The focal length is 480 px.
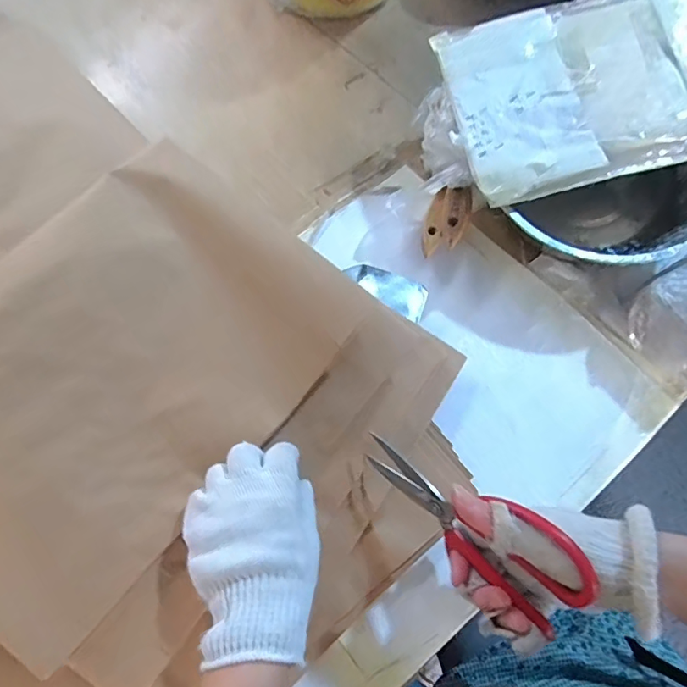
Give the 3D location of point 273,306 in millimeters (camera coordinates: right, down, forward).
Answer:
(-57, -26, 393)

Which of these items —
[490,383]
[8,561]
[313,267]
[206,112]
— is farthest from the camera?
[206,112]

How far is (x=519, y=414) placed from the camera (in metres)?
0.435

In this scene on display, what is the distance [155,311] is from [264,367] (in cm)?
9.9

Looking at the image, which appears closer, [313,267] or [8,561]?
[8,561]

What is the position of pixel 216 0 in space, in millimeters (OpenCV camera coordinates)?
(-158, -414, 654)

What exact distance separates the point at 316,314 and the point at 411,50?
402 millimetres

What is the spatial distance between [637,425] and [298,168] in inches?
16.71

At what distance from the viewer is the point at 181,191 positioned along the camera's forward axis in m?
0.426

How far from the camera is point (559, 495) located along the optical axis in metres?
0.400

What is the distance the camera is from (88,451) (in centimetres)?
34.7

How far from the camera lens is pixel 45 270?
389 millimetres

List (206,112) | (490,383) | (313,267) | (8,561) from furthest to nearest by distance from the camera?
1. (206,112)
2. (490,383)
3. (313,267)
4. (8,561)

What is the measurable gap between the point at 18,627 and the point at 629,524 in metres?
0.385

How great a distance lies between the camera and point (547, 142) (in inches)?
17.32

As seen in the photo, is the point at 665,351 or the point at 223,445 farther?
the point at 665,351

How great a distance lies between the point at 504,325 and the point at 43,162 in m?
0.483

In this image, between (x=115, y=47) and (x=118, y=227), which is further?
(x=115, y=47)

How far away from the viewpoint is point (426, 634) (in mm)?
357

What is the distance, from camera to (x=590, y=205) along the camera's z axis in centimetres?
51.4

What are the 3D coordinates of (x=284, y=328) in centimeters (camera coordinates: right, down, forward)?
(-4.8, -0.9, 38.8)

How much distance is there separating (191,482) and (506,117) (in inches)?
16.12

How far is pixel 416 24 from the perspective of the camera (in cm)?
63.7
